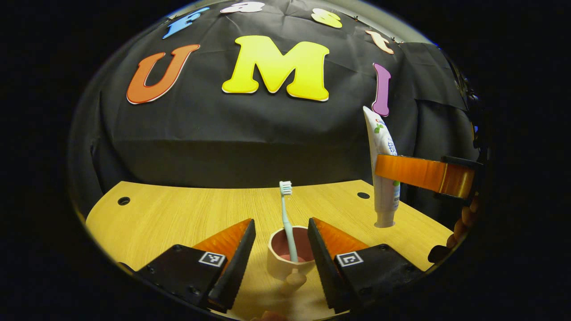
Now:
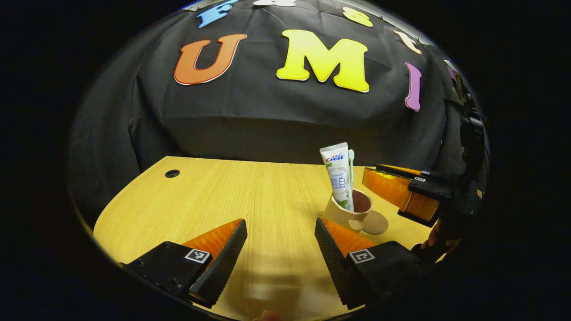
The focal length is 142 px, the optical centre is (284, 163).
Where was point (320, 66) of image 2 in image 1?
[271, 75]
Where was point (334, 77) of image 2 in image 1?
[288, 86]
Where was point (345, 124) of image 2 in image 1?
[301, 139]
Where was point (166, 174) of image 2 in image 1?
[118, 202]
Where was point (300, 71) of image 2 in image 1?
[248, 82]
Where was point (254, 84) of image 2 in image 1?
[198, 101]
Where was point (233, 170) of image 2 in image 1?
[180, 199]
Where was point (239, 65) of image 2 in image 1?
[185, 79]
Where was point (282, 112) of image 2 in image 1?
[226, 131]
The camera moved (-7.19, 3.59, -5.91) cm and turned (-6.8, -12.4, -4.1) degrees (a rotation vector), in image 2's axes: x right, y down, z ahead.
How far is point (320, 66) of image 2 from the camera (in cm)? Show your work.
Match in image 1: (271, 75)
Lens distortion: too large to triangulate
Depth by eye ≈ 41.5 cm
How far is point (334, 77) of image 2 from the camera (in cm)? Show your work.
Match in image 1: (288, 86)
Lens distortion: too large to triangulate
Depth by eye ≈ 43.1 cm
